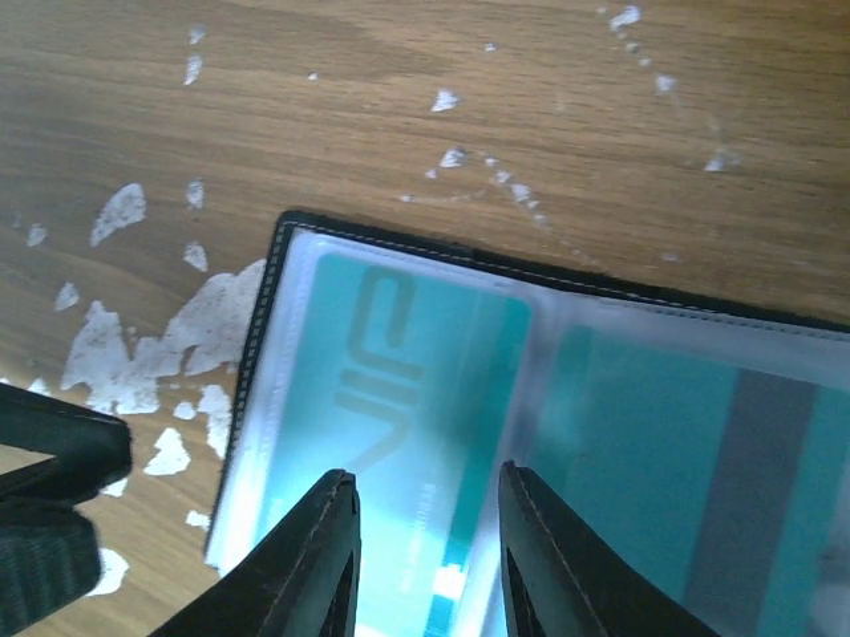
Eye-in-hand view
### If the image were flipped so that up becomes down, which side of the thin credit card seen at x=692, y=434 would the teal credit card seen at x=405, y=370 be on, right or left?
(A) right
(B) left
(B) left

### If we keep only the pixel columns to the right of the thin credit card seen at x=692, y=434's center, is the teal credit card seen at x=405, y=370's center kept?
(A) no
(B) yes
(A) no

